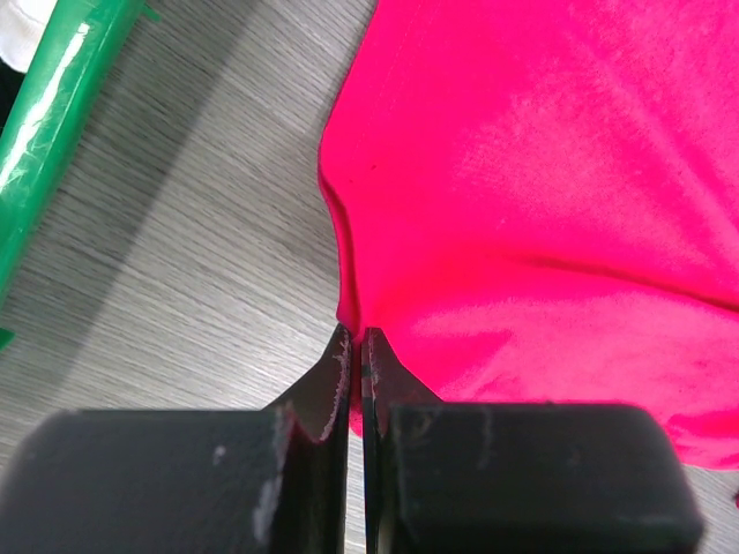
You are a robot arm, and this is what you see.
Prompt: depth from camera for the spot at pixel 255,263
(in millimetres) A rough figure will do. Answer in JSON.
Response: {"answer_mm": 188}

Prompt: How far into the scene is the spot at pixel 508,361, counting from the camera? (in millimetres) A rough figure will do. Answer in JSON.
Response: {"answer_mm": 236}

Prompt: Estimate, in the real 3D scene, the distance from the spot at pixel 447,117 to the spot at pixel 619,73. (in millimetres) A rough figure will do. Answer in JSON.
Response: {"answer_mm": 77}

